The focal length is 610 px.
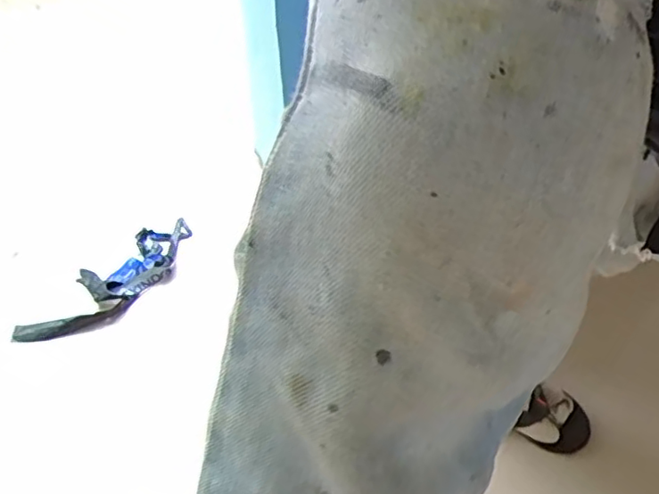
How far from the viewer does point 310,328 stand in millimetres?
170

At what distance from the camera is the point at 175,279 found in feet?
4.075

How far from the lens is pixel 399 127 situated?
0.141m

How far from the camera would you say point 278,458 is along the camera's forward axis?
7.63 inches

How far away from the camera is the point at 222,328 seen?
134.9 centimetres

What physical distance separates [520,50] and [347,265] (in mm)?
67

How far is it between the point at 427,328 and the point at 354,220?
0.108 ft

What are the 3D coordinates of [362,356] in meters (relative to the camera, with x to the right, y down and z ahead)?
(0.009, 0.029, 0.160)

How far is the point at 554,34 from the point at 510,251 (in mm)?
55

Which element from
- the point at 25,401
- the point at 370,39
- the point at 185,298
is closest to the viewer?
the point at 370,39

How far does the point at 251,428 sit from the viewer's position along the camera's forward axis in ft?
0.654

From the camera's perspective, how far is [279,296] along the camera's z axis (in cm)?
17.9

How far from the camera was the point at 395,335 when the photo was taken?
0.157m

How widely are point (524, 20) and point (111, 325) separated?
111.2 cm

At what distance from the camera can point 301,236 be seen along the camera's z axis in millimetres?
168

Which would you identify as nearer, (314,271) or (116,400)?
(314,271)

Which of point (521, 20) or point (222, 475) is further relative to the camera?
point (222, 475)

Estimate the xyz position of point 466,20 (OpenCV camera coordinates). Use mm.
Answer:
(34, -56, 149)

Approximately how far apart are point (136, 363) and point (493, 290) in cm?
113.8

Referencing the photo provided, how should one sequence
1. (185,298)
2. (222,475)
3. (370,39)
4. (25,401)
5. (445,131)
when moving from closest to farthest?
1. (445,131)
2. (370,39)
3. (222,475)
4. (25,401)
5. (185,298)

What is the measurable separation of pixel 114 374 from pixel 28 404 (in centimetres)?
14.9

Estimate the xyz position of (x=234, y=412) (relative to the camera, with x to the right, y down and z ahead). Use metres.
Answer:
(-0.032, 0.055, 0.205)

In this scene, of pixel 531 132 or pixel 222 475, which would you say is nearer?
pixel 531 132
